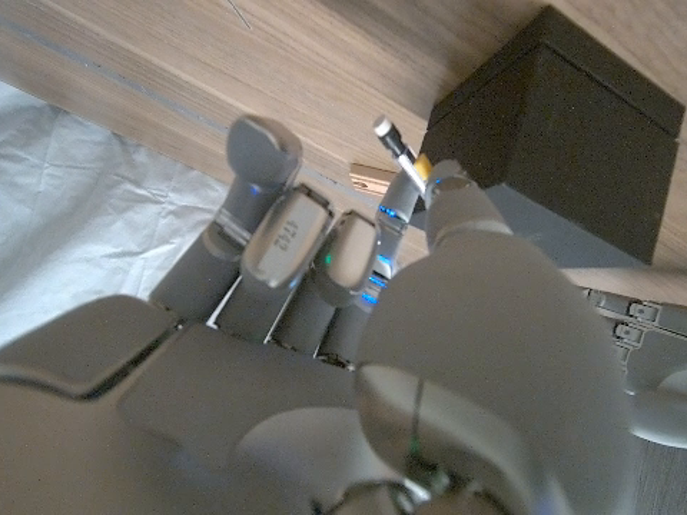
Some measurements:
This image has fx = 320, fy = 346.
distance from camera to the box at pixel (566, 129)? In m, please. 0.138 metres
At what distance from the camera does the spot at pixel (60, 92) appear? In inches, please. 17.7 inches
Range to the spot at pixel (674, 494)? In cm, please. 133.2 centimetres
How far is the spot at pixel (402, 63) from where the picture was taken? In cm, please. 19.3 centimetres
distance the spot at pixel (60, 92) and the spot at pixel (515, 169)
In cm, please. 61.0 centimetres
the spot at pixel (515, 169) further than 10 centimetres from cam yes
